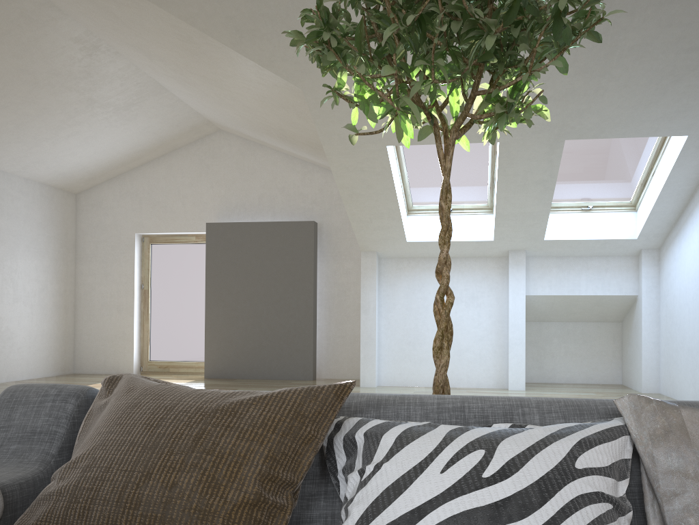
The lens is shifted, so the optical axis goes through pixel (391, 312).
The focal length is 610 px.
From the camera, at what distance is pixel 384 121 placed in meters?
5.39

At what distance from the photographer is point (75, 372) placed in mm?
9344

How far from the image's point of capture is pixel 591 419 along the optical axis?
3.68 ft

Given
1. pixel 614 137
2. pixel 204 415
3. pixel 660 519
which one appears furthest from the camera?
pixel 614 137

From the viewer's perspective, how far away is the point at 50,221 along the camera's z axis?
882 cm

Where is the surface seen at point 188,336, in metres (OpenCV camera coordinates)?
(-3.13, 0.37, 9.32)

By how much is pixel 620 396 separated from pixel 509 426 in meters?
6.27

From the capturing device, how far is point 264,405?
105 cm

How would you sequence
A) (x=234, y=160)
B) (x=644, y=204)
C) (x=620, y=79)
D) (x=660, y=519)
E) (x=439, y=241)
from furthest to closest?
(x=234, y=160)
(x=644, y=204)
(x=620, y=79)
(x=439, y=241)
(x=660, y=519)

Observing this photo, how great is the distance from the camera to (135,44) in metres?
5.83

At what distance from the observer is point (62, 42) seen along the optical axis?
6.02 meters

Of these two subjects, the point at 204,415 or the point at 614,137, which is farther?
the point at 614,137

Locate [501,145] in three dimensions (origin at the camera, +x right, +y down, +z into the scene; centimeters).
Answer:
(102, -154, 561)

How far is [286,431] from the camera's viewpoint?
40.4 inches

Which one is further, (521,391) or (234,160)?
(234,160)

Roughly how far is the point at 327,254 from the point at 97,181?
3758mm

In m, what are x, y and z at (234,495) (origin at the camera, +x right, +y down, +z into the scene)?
(-0.25, 0.28, 0.95)

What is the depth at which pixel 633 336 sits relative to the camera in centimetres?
760

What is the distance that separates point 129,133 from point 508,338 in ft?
18.8

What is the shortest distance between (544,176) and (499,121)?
4.73 m

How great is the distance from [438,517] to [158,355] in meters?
9.29

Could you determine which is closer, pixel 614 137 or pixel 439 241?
pixel 439 241

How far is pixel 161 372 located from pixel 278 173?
140 inches
